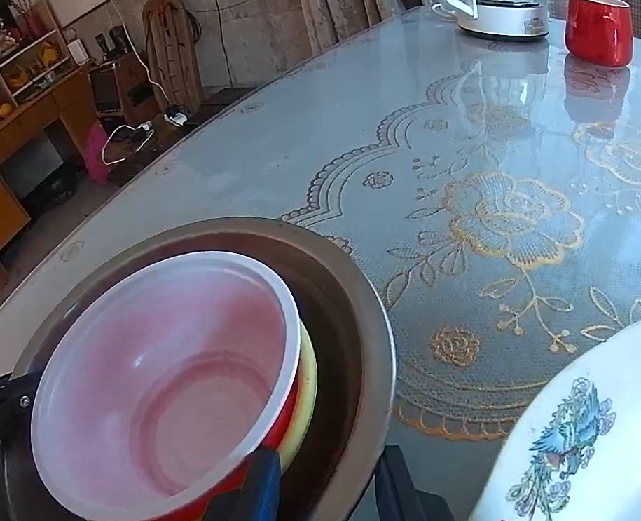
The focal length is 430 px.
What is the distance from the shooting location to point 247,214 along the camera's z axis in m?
0.299

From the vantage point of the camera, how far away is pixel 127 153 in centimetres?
159.4

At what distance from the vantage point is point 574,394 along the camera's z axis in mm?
102

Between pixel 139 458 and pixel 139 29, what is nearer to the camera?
pixel 139 458

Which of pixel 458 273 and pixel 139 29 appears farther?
pixel 139 29

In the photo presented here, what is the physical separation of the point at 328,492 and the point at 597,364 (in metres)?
0.087

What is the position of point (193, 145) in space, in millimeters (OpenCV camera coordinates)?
(-128, -122, 420)

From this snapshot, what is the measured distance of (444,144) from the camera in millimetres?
313

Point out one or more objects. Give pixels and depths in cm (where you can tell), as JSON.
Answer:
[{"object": "translucent pink bowl", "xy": [169, 379], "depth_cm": 17.9}, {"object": "red mug", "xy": [600, 29], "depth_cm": 37.4}, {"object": "steel basin", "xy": [372, 358], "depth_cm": 12.9}, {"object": "glass-topped table", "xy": [512, 148]}]

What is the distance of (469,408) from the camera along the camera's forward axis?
0.162 metres

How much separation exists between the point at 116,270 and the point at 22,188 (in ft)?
9.639

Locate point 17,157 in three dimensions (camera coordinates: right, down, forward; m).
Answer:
(-1.958, -0.779, 2.273)

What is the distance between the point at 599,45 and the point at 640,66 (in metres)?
0.090

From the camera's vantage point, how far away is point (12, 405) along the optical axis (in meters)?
0.135

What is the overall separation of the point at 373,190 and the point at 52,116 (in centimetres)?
259.2

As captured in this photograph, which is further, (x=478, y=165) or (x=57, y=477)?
(x=478, y=165)

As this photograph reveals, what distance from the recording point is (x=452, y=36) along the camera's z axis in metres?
0.534

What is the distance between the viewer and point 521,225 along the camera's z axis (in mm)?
234
